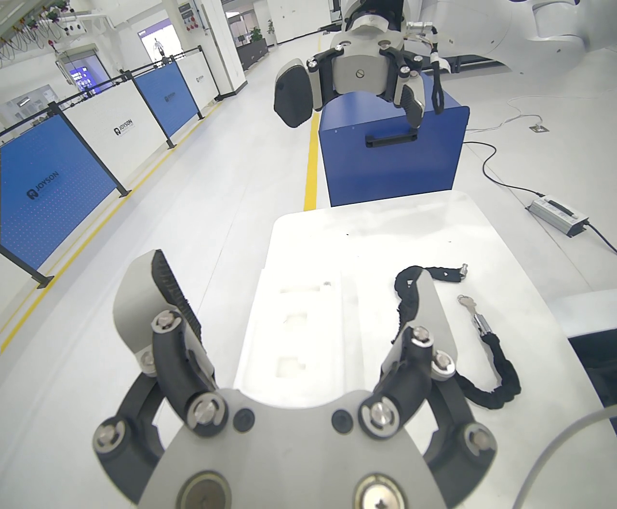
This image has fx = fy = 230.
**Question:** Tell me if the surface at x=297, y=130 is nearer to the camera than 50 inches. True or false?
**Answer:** False.

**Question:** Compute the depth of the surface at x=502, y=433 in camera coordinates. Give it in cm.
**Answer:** 30.2 centimetres.

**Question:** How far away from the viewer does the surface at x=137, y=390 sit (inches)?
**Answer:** Maybe 2.9 inches.

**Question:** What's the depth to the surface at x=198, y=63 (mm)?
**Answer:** About 4741 millimetres.

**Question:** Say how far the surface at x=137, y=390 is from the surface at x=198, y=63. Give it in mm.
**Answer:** I'd say 6627 millimetres.

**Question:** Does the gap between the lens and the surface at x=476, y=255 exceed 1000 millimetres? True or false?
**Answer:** False.

